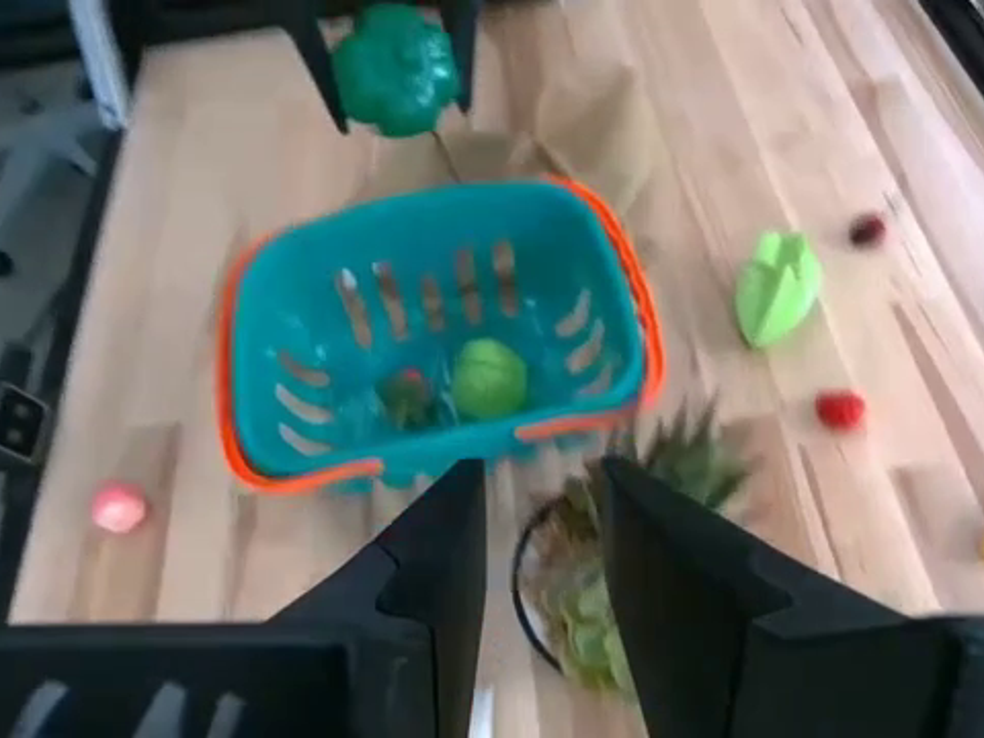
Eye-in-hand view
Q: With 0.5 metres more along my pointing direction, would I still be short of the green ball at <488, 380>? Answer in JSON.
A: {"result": false}
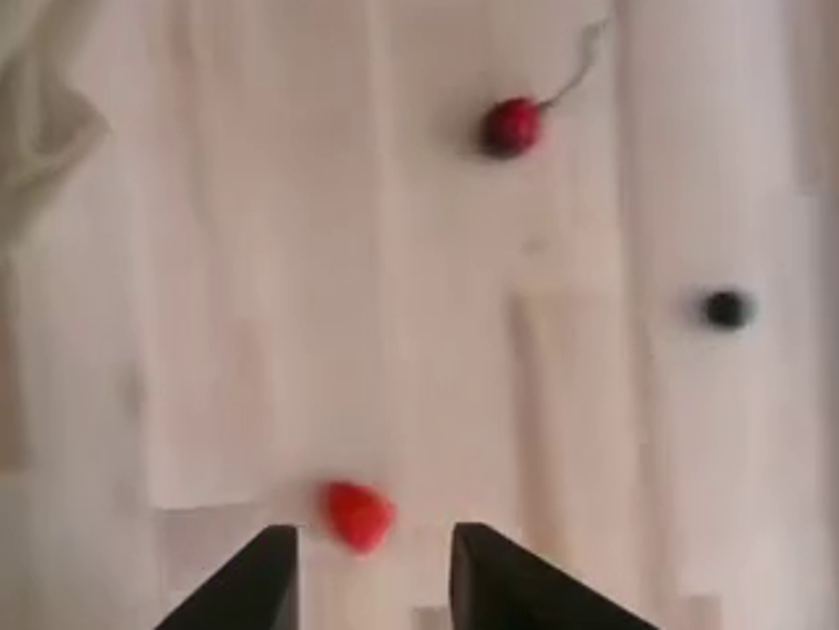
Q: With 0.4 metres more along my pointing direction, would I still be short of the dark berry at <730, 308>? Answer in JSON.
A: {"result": false}
